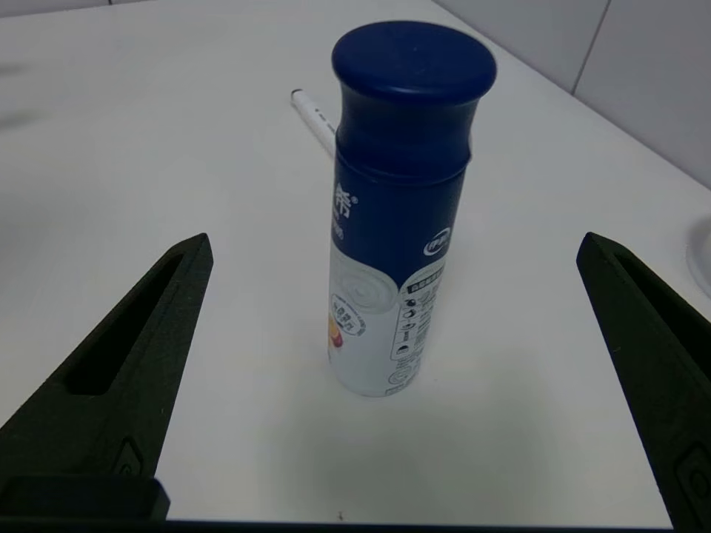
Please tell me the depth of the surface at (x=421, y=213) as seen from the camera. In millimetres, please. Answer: 161 mm.
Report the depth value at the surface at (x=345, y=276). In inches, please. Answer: Somewhere near 7.5 in.
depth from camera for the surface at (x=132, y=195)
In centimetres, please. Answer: It's 36.3 cm away.
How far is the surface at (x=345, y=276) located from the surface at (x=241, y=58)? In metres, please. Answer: Roughly 0.416 m in a straight line.
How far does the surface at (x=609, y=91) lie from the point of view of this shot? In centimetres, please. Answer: Looks like 45.7 cm.
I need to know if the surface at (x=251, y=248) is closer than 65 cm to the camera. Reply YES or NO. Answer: YES
